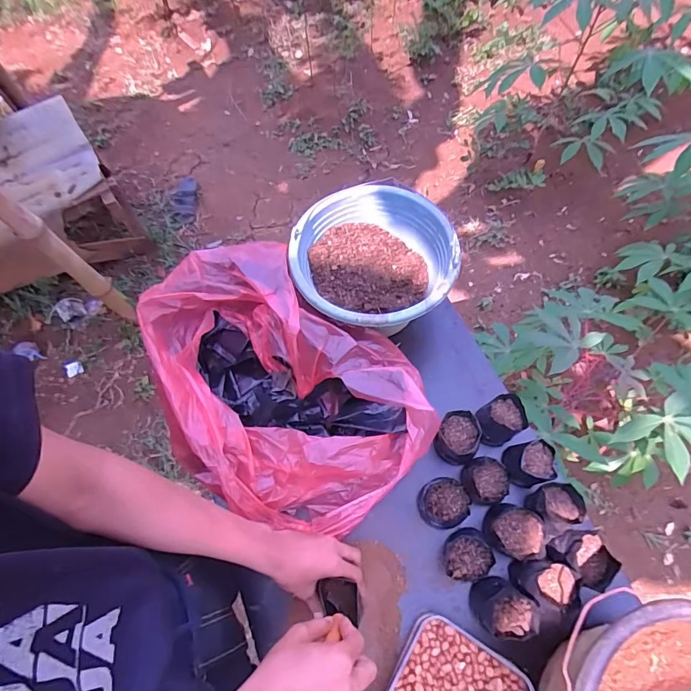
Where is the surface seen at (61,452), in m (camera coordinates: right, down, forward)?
(-0.225, 0.085, 0.342)

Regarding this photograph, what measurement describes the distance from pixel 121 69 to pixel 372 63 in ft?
4.234

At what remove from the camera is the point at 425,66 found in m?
2.343

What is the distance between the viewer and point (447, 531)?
0.645 m

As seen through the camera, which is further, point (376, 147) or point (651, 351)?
point (376, 147)

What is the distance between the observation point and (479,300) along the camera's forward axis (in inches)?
63.63

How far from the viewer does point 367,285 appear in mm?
722

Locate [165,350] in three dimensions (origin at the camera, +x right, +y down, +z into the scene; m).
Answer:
(-0.252, 0.007, 0.605)

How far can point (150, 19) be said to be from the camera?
2.234m

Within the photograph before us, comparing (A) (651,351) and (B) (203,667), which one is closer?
(B) (203,667)

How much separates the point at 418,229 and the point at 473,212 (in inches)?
50.51

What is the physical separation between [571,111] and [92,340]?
229.2 centimetres

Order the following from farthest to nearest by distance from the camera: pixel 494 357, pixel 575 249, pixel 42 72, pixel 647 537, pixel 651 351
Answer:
pixel 42 72 > pixel 575 249 > pixel 651 351 > pixel 647 537 > pixel 494 357

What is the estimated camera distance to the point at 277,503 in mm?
608

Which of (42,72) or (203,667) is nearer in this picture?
(203,667)

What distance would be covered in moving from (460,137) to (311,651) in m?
2.285

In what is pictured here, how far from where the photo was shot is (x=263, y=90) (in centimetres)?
217.6

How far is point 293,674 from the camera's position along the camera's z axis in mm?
388

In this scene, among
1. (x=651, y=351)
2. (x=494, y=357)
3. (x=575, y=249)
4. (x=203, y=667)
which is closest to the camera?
(x=203, y=667)

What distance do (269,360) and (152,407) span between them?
102.5 cm

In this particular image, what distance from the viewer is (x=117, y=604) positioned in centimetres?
34.7

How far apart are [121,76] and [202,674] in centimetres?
250.1

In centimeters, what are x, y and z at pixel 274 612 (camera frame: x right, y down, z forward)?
(-9.8, 36.5, 59.1)
